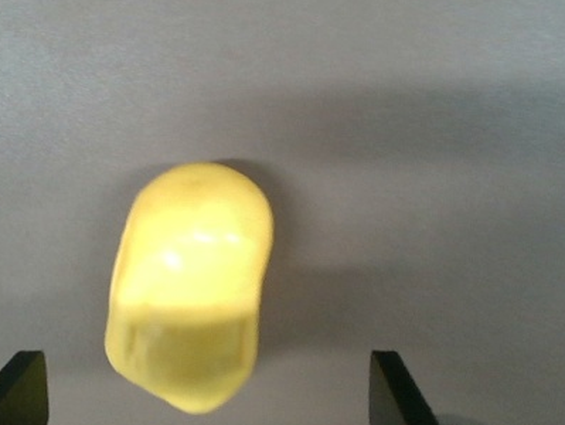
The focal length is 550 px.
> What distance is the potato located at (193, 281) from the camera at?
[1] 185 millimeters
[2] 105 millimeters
1
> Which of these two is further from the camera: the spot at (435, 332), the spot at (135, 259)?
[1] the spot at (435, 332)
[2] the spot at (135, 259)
1
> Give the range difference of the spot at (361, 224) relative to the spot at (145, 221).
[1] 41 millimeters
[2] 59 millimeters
1
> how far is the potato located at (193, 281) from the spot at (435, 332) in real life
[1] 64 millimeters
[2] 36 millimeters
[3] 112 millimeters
3
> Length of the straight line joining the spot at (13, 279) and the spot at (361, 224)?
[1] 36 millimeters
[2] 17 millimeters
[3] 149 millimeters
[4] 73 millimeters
3
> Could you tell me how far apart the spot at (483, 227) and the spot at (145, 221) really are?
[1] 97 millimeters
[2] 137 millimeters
2
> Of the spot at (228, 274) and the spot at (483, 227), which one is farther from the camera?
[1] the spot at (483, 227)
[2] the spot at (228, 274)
1
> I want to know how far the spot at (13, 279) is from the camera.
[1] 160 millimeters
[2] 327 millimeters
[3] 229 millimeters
3
